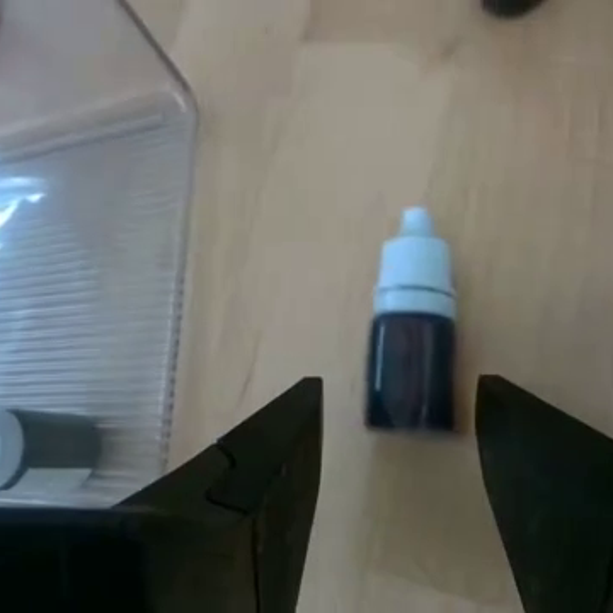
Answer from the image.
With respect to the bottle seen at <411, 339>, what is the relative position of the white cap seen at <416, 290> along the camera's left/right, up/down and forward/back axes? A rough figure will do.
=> right: 1 millimeter / up: 10 millimeters / forward: 3 millimeters
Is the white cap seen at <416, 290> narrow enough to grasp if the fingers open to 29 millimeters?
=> yes
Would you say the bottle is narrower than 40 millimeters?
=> yes
